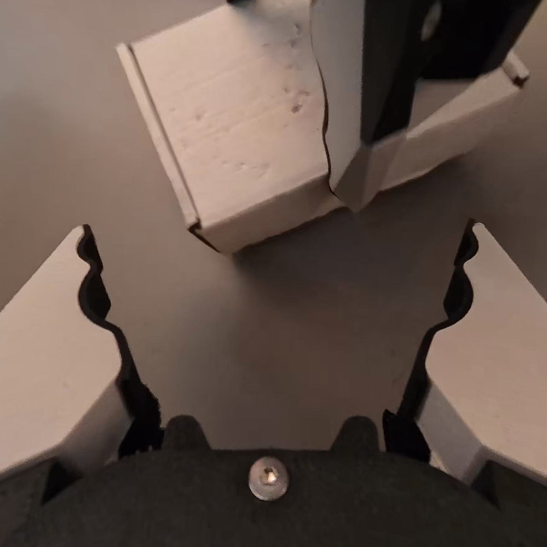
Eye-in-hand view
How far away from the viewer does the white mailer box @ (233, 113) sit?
Approximately 15 cm.

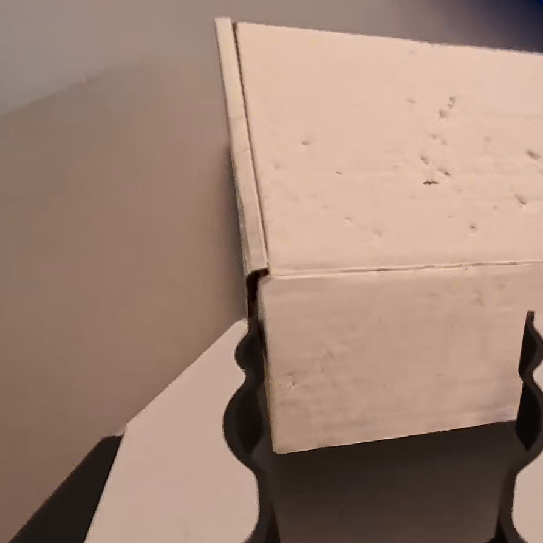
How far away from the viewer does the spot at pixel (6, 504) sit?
Approximately 16 cm.

